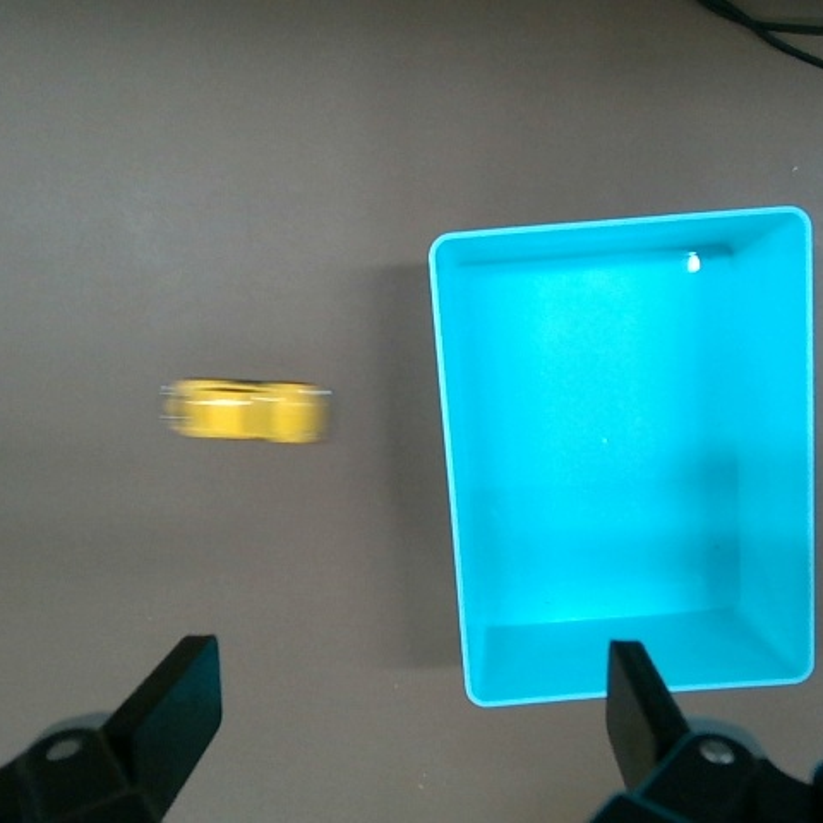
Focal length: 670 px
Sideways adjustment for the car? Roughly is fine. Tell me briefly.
Best guess: 15 cm to the left.
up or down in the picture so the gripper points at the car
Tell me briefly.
Looks like up.
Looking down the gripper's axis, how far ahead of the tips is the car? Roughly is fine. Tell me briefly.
Close to 35 cm.
